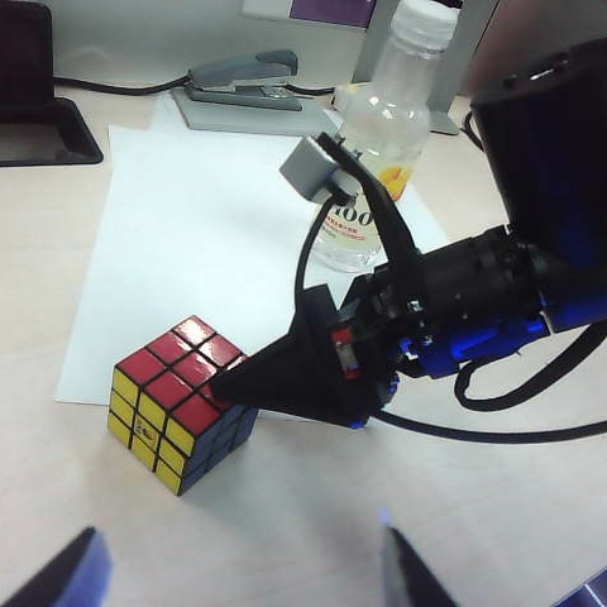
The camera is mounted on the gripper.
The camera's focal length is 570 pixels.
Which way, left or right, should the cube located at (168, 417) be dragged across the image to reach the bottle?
right
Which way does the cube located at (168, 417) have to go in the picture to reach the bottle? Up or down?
up
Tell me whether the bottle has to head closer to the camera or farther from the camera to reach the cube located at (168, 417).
closer
